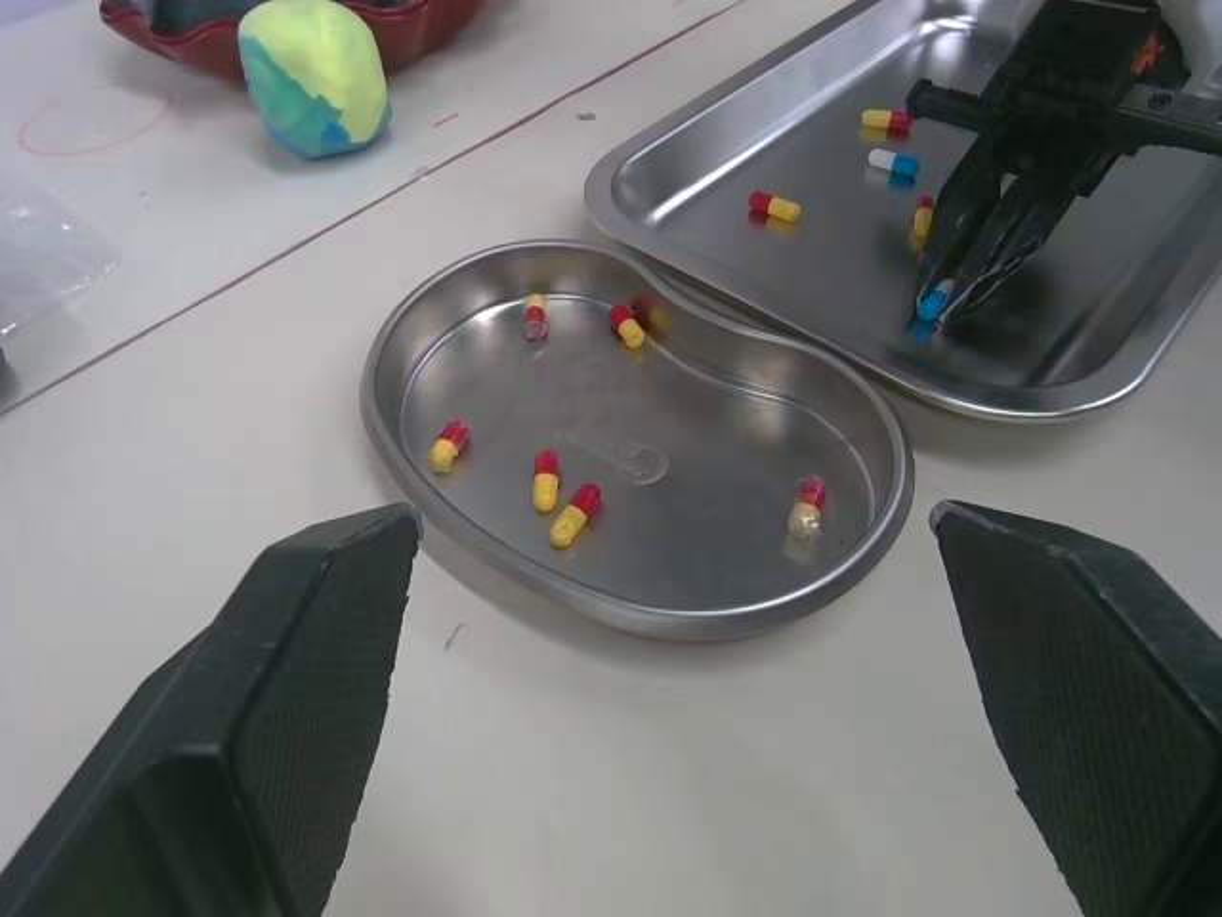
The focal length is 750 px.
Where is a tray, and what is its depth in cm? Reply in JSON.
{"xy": [697, 428], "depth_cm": 24.1}
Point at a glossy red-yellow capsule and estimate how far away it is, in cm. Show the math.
Location: (583, 507)
Edges: (553, 546), (597, 488)
Size in pixels = sqrt((597 - 553)**2 + (546 - 488)**2) = 73 px
Real size ~ 2.2 cm
Distance = focal length * real size / size in pixels = 750 * 2.2 / 73 = 22.6 cm
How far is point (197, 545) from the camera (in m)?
0.223
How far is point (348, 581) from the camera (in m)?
0.077
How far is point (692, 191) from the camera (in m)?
0.328
